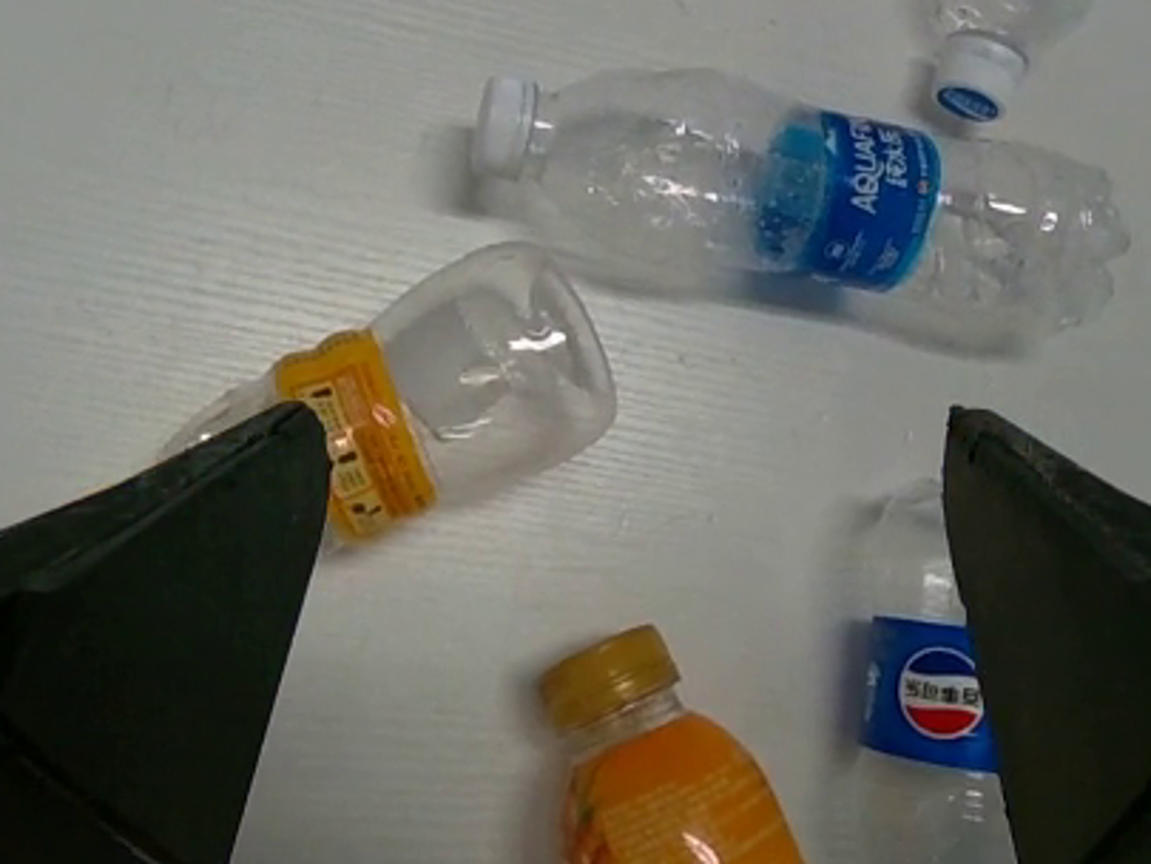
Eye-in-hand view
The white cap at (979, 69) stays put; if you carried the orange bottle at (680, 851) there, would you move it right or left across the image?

Right.

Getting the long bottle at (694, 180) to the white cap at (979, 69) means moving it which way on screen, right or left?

Right.

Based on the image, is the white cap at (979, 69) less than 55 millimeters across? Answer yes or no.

Yes.

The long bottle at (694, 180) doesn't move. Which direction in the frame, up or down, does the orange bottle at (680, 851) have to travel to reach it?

Up.

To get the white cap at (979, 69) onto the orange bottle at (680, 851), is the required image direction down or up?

Down.

